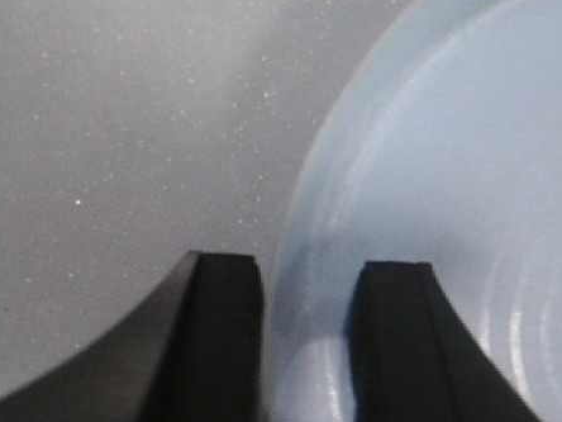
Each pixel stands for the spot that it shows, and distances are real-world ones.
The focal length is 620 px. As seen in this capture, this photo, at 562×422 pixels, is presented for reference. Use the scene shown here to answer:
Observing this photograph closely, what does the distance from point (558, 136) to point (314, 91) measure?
0.052m

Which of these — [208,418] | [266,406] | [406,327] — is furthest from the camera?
[266,406]

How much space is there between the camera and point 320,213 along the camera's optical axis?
0.127 m

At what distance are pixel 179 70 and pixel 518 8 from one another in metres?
0.072

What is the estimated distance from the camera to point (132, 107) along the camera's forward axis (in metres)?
0.128

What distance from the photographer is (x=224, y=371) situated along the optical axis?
0.275 ft

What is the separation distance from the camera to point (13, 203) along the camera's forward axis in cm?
12.7

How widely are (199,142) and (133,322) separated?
50 millimetres

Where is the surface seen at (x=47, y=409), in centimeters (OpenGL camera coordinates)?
(-2.5, -2.1, -6.9)

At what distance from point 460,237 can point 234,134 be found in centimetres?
5.1

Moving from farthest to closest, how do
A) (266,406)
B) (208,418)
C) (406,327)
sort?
1. (266,406)
2. (406,327)
3. (208,418)

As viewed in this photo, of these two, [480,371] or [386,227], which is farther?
[386,227]

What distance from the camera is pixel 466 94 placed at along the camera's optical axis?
0.126m

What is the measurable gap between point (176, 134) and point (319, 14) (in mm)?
39

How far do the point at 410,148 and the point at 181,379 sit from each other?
0.224ft

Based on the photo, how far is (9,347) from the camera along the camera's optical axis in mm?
130

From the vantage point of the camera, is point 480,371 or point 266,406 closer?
point 480,371

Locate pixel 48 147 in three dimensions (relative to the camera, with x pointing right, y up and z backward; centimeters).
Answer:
(-4.6, 1.3, -12.7)

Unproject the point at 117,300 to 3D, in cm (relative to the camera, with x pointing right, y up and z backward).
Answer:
(-3.3, -1.8, -13.0)

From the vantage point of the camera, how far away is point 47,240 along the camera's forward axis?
0.128m

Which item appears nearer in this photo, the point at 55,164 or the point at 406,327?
the point at 406,327

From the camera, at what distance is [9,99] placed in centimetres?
12.6

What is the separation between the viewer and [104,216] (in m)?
0.129
